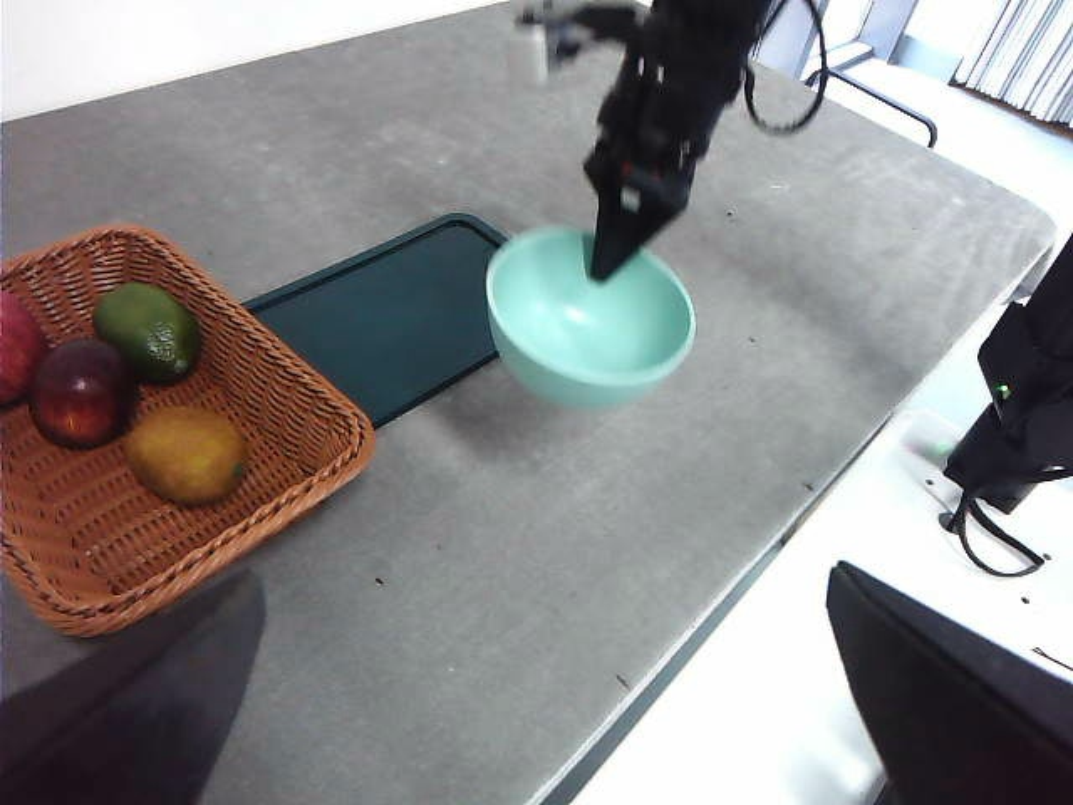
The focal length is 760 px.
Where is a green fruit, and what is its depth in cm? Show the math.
Location: (148, 329)
Edge pixels: (114, 290), (188, 373)
Size in the image = √((188 - 114)² + (373 - 290)²) = 111 px
Physical size ≈ 7.3 cm
Distance from the camera = focal length × physical size / size in the image = 760 × 7.3 / 111 = 50.0 cm
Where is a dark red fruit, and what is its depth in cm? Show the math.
Location: (81, 391)
Edge pixels: (67, 447), (98, 339)
Size in the image = √((98 - 67)² + (447 - 339)²) = 112 px
Physical size ≈ 6.9 cm
Distance from the camera = focal length × physical size / size in the image = 760 × 6.9 / 112 = 46.8 cm
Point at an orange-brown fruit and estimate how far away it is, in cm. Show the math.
Location: (186, 455)
Edge pixels: (130, 431), (239, 475)
Size in the image = √((239 - 130)² + (475 - 431)²) = 118 px
Physical size ≈ 6.7 cm
Distance from the camera = focal length × physical size / size in the image = 760 × 6.7 / 118 = 43.2 cm
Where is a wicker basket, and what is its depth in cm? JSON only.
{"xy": [253, 522], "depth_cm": 41.4}
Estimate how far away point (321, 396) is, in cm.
48.0
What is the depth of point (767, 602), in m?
0.502
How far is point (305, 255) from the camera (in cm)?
66.7
